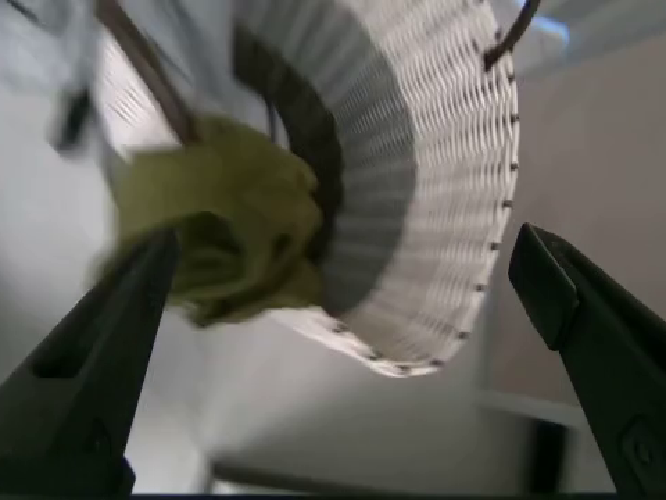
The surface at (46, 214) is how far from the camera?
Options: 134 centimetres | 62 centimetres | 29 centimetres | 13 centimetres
62 centimetres
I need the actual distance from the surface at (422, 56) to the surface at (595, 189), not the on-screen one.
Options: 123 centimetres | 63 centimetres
63 centimetres
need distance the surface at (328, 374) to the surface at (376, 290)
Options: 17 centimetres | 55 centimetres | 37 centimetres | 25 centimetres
37 centimetres
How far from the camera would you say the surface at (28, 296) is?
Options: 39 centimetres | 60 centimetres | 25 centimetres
60 centimetres
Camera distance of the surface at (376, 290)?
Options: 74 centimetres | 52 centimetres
52 centimetres
